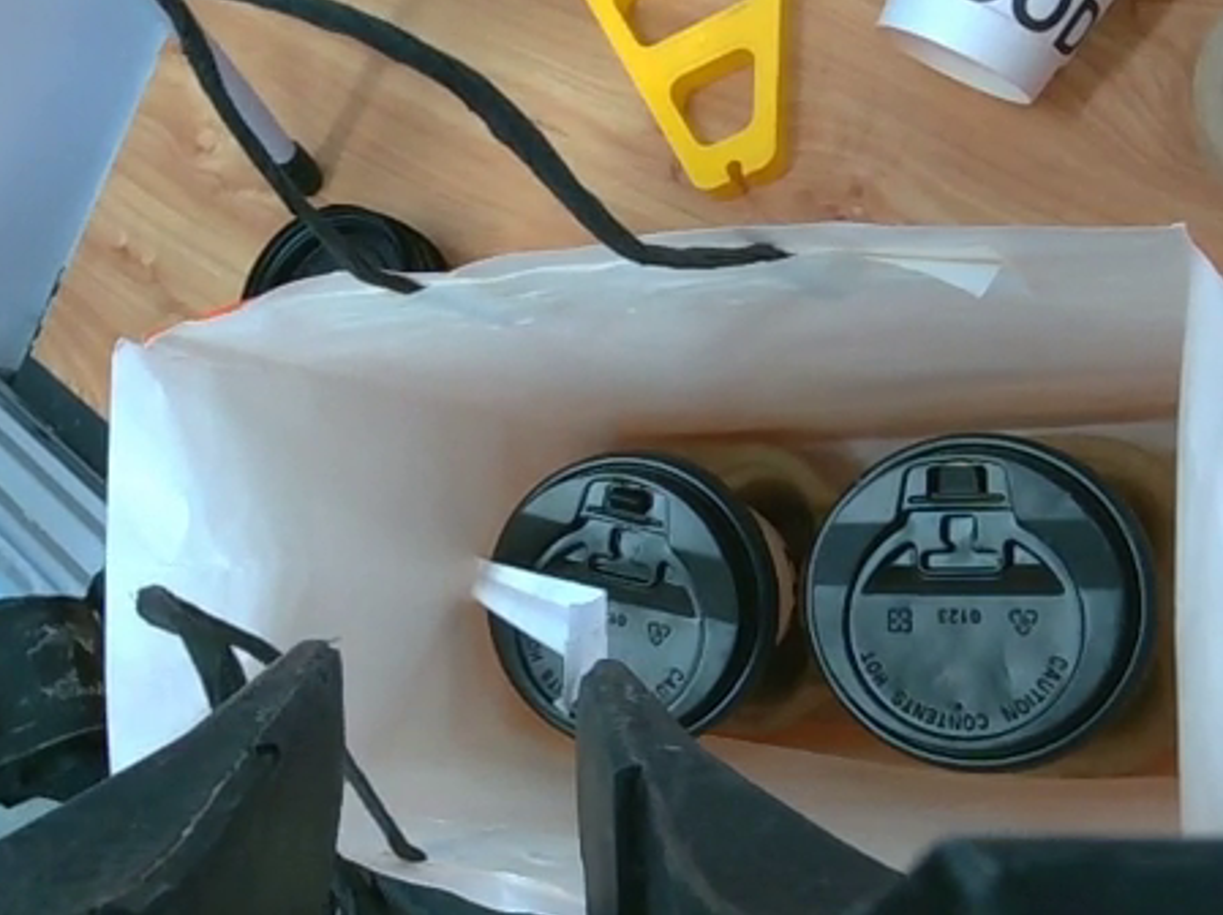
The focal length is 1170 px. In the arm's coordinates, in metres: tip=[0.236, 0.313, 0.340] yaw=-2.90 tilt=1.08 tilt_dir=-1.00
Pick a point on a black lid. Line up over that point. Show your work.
Black lid: at (984, 573)
Going straight down, the gripper lands at: (861, 660)
Error right in the image ≈ 0.033 m
Error up in the image ≈ 0.022 m
Image right, in the arm's axes = (cos(yaw), sin(yaw)) = (cos(-2.90), sin(-2.90)) = (-0.971, -0.239)
Image up, in the arm's axes = (-sin(yaw), cos(yaw)) = (0.239, -0.971)
Move = error right × image right + error up × image up = 0.033 × (-0.971, -0.239) + 0.022 × (0.239, -0.971) = (-0.027, -0.029) m
New position = tip + move = (0.236, 0.313) + (-0.027, -0.029) = (0.209, 0.284) m
Distance to move = √((-0.027)² + (-0.029)²) = 0.040 m
Lined up to begin with (within 0.02 m)? 0.040 ≥ 0.02, so no
